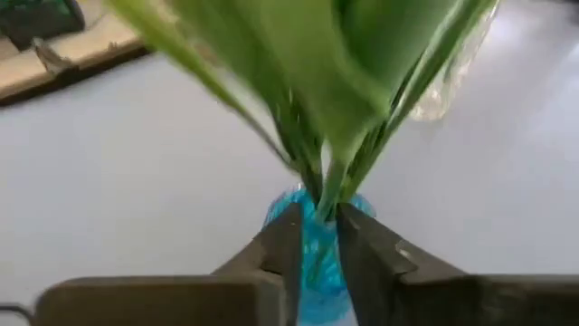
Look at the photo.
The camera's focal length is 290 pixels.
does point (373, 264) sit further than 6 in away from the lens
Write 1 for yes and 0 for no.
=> 0
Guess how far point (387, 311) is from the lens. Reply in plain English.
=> The depth is 2.4 in.
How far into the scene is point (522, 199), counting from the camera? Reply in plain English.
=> 10.3 in or so.
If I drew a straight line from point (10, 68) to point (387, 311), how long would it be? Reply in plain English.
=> approx 18.9 in
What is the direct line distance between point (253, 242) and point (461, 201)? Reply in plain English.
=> ~9.7 in
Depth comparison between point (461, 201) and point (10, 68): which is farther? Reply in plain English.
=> It's point (10, 68).
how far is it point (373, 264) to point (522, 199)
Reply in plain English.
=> Around 10.6 in.
